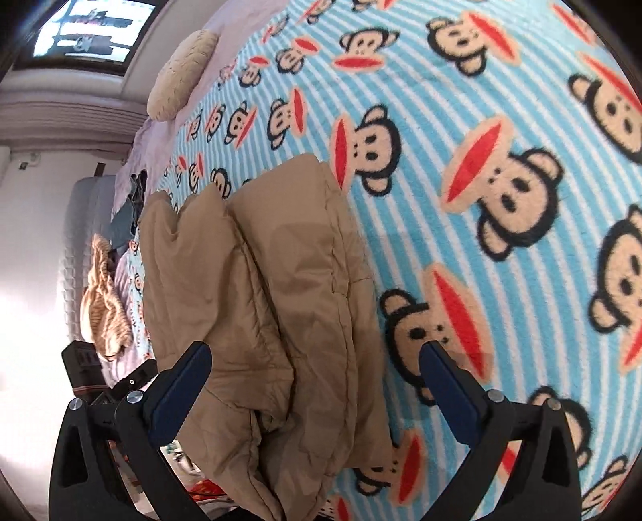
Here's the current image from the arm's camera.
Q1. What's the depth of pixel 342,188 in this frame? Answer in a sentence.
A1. From the lens, pixel 342,188 is about 193 millimeters away.

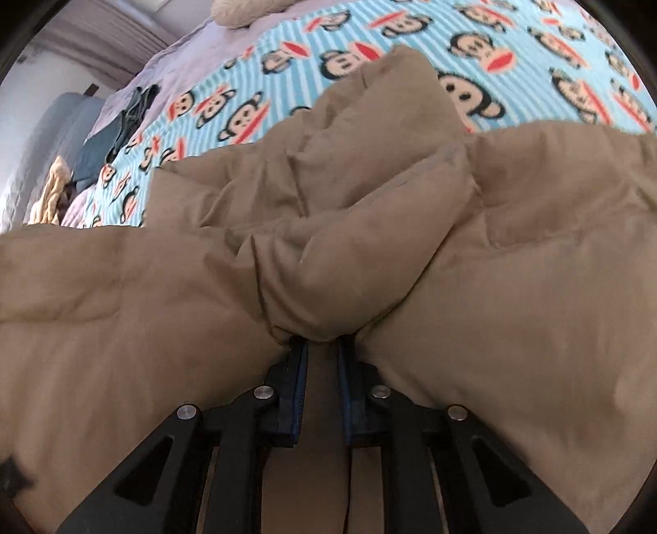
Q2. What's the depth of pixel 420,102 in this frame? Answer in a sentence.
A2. From the lens, pixel 420,102 is about 112 millimeters away.

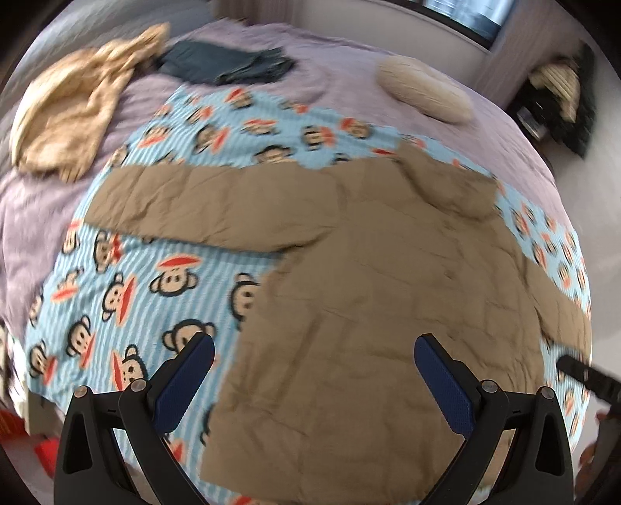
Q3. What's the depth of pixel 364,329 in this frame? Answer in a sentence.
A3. From the lens, pixel 364,329 is about 276 millimeters away.

